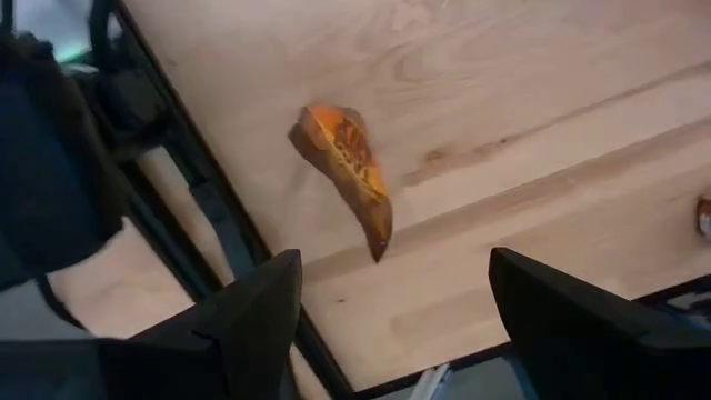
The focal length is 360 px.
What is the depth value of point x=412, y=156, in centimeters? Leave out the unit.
28.2

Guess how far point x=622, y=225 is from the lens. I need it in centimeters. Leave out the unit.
33.2

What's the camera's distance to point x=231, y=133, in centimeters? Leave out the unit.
26.2

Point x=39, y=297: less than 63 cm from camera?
yes

